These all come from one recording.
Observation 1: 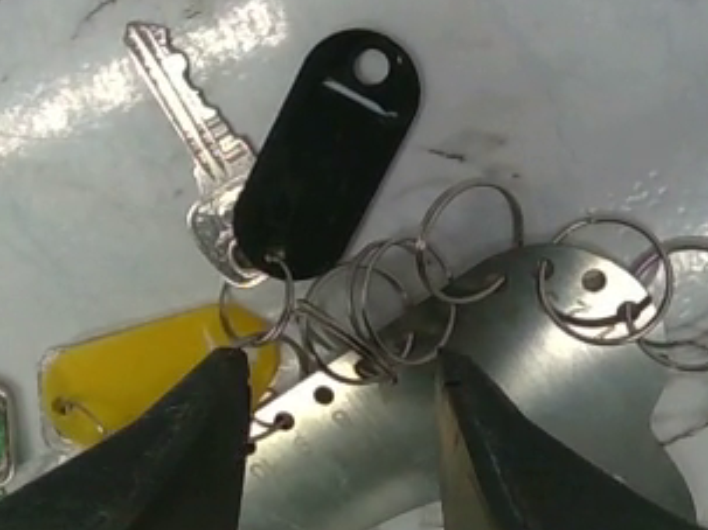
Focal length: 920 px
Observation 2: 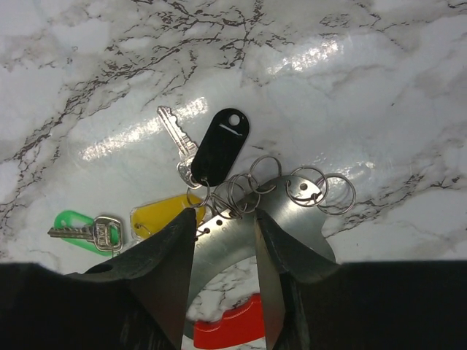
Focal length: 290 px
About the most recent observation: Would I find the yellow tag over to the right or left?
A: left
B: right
A

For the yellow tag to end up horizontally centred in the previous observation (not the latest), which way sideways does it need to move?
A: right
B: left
A

